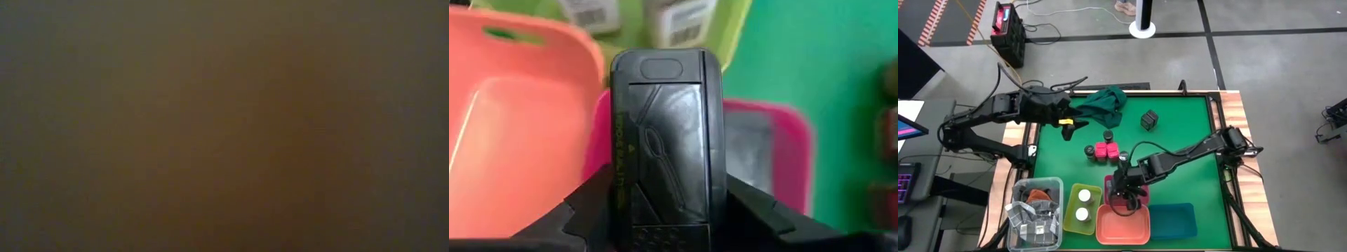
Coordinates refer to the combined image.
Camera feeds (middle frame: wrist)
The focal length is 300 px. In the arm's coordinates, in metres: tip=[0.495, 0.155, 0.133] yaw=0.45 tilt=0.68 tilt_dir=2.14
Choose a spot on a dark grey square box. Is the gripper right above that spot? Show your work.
Dark grey square box: at (666, 142)
Where the gripper would land: (660, 176)
Gap right in the image ≈ 0.001 m
Gap up in the image ≈ 0.005 m
Image right, in the arm's axes = (cos(yaw), sin(yaw)) = (cos(0.45), sin(0.45)) = (0.900, 0.435)
Image up, in the arm's axes = (-sin(yaw), cos(yaw)) = (-0.435, 0.900)
Move = gap right × image right + gap up × image up = 0.001 × (0.900, 0.435) + 0.005 × (-0.435, 0.900) = (-0.001, 0.005) m
New position = tip + move = (0.495, 0.155) + (-0.001, 0.005) = (0.494, 0.160) m
Length of the move = √((-0.001)² + 0.005²) = 0.005 m
Lined up (within 0.02 m)? 0.005 < 0.02, so yes
